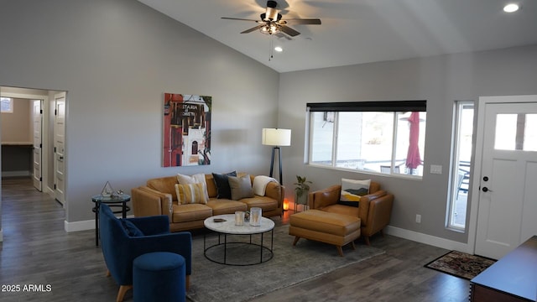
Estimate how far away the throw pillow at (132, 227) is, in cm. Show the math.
Edges: (120, 219), (138, 236)
Actual size ~ 23.5 cm
Apparent size = sqrt((138 - 120)**2 + (236 - 219)**2) = 25 px
Focal length ~ 370 px
Depth = focal length * actual size / apparent size = 370 * 23.5 / 25 = 347.8 cm
